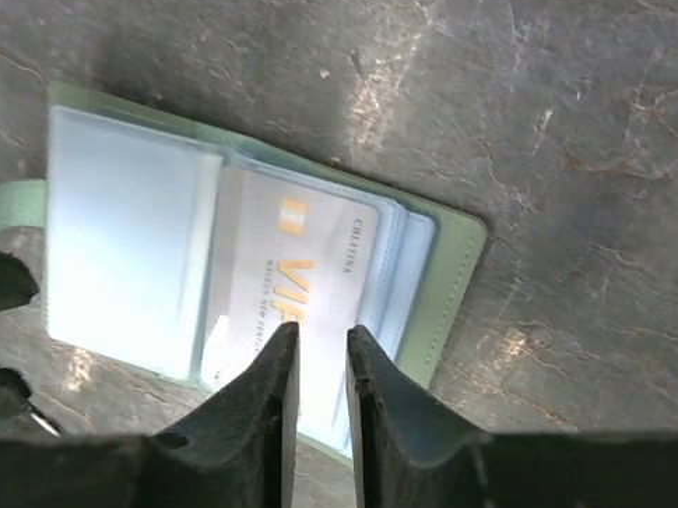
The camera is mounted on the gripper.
the spot at pixel <502, 249> camera depth: 16.2 cm
sensor-to-spot at pixel <552, 313> distance: 16.2 cm
the spot at pixel <373, 320> z-depth: 17.4 cm
distance camera to the spot at pixel <80, 384>: 25.5 cm
